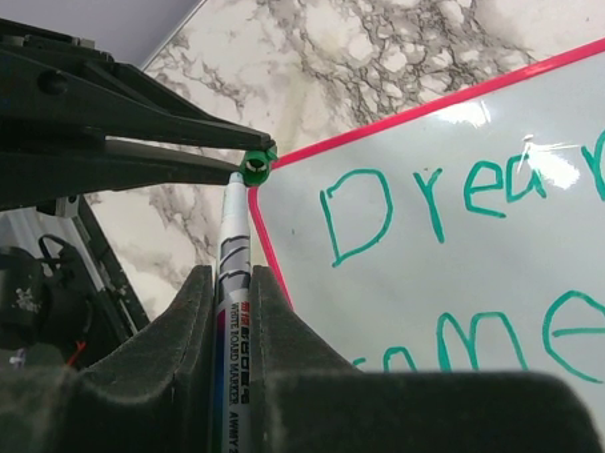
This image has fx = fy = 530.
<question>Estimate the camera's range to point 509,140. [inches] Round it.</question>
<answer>About 11 inches.</answer>
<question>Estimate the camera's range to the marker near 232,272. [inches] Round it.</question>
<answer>About 5 inches.</answer>
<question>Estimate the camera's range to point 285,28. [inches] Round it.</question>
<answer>About 23 inches.</answer>
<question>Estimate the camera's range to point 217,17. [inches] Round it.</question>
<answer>About 25 inches.</answer>
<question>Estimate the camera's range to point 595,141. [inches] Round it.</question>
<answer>About 10 inches.</answer>
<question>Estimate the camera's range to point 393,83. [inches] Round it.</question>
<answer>About 20 inches.</answer>
